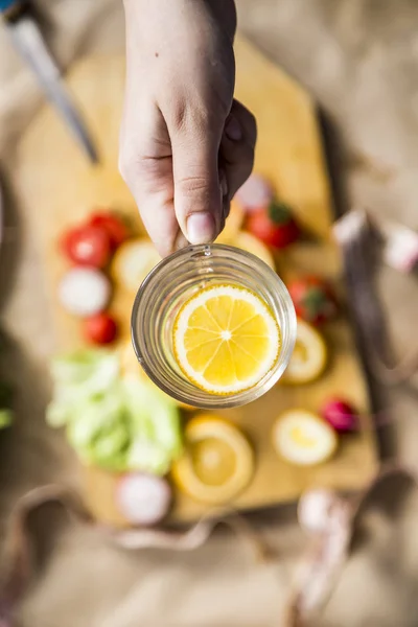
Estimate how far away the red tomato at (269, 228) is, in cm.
63.7
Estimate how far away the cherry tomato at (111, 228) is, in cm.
63.8
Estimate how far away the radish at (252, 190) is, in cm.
64.6
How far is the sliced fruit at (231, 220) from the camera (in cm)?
64.2
